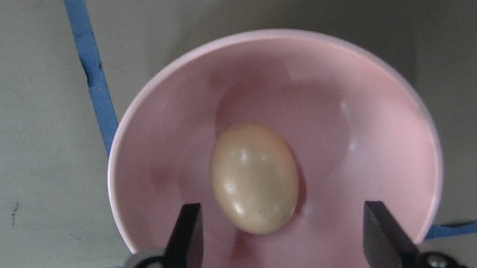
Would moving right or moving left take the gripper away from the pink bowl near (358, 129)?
Left.

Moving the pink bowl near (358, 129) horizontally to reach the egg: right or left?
Left.

